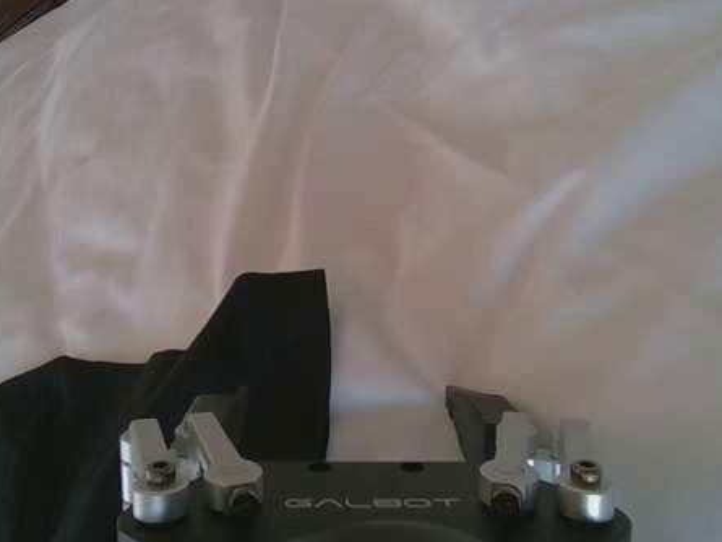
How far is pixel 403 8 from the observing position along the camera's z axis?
41.5cm

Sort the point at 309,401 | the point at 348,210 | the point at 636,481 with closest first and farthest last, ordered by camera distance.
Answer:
the point at 636,481 → the point at 309,401 → the point at 348,210

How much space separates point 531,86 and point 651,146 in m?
0.08

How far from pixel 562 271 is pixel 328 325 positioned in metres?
0.09

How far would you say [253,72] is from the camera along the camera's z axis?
45.9 cm

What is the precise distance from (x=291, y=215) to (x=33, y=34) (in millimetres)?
1016

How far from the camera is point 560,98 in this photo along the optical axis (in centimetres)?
27.9

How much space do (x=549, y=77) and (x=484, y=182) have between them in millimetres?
68

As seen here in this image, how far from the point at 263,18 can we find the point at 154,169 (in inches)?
6.89

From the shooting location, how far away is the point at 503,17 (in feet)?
1.14

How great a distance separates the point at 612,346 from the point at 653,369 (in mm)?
13

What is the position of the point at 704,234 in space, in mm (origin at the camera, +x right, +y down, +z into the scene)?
(102, -11, 196)

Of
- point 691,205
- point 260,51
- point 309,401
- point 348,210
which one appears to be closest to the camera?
point 691,205

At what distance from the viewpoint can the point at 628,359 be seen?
181 millimetres

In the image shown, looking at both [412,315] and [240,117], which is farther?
[240,117]

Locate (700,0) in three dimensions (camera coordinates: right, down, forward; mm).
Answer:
(142, -114, 273)

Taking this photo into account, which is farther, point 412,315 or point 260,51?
point 260,51

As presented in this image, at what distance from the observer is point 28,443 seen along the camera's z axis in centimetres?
30.9

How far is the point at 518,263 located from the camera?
0.22 meters

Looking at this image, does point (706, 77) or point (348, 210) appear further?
point (348, 210)

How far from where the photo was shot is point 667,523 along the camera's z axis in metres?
0.15

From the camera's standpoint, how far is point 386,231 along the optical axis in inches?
10.91

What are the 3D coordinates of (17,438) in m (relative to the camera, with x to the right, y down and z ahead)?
(-0.177, 0.087, 0.316)
